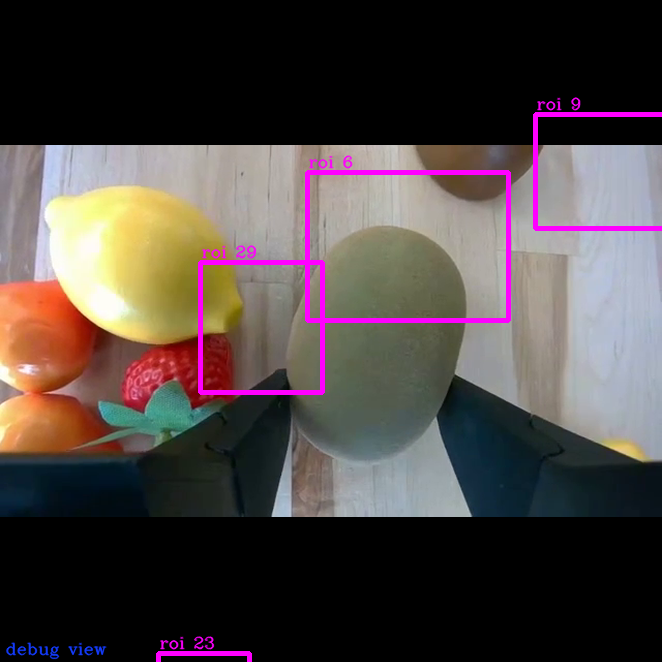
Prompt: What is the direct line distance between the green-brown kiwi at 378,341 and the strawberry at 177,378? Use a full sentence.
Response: The real-world distance between the green-brown kiwi at 378,341 and the strawberry at 177,378 is approximately 54 mm.

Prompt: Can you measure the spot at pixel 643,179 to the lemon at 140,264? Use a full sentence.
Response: A straight line from the spot at pixel 643,179 to the lemon at 140,264 would be 226 mm long.

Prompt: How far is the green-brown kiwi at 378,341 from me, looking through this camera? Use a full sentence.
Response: Along the camera's viewing axis, the green-brown kiwi at 378,341 is 84 mm out.

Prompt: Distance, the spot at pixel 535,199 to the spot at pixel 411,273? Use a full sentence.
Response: Measured point to point, the spot at pixel 535,199 and the spot at pixel 411,273 are 109 mm apart.

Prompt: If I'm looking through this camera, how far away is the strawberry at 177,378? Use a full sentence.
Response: The strawberry at 177,378 has a depth from the camera of 90 mm.

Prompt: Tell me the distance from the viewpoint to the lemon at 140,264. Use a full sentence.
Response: Looking through the camera, the lemon at 140,264 is about 83 mm away.

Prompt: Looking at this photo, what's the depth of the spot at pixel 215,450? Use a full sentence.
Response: From where the picture was taken, the spot at pixel 215,450 is about 60 mm away.

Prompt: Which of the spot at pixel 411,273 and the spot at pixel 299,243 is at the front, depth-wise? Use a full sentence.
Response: Of the spot at pixel 411,273 and the spot at pixel 299,243, the shallower in depth is the spot at pixel 411,273.

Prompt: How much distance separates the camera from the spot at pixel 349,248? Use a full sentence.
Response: The spot at pixel 349,248 lies at roughly 90 mm from the camera.

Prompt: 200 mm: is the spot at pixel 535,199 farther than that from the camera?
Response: no

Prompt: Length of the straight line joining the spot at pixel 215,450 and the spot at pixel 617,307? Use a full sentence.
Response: The straight-line distance between the spot at pixel 215,450 and the spot at pixel 617,307 is 182 mm.

